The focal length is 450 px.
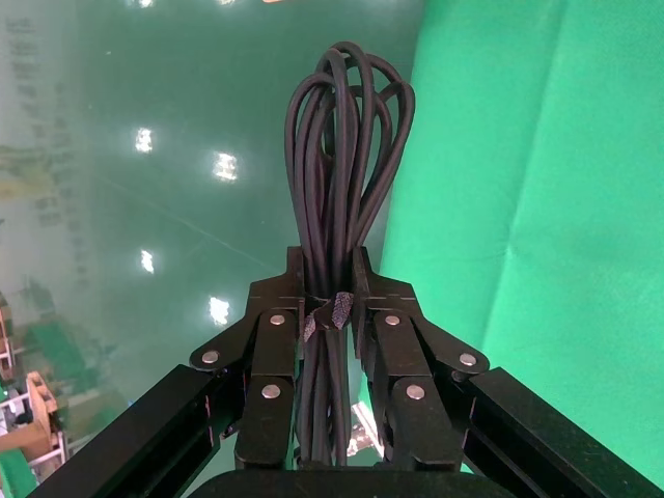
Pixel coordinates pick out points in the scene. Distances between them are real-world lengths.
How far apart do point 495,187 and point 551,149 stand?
4.9cm

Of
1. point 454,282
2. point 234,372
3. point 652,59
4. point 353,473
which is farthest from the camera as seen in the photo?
point 454,282

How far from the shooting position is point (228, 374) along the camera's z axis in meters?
0.106

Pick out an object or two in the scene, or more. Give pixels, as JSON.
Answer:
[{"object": "cable", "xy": [346, 146]}]

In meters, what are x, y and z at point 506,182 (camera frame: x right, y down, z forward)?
(0.137, -0.053, 0.365)

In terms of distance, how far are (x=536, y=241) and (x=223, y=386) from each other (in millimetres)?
319

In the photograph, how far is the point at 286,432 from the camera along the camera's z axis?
8.4 cm

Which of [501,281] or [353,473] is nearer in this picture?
[353,473]

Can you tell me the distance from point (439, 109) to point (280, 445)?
35.4 centimetres

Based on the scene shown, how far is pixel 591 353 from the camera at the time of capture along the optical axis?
0.357 metres

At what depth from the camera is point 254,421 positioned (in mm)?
86

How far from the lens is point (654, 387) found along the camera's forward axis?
1.103ft

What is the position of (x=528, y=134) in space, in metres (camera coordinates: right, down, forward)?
(0.146, -0.085, 0.346)

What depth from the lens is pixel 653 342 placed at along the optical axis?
0.329 metres

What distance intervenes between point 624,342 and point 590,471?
311mm

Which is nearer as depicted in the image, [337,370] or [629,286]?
[337,370]

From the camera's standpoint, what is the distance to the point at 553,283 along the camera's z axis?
36.2 cm

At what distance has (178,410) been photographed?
0.296ft
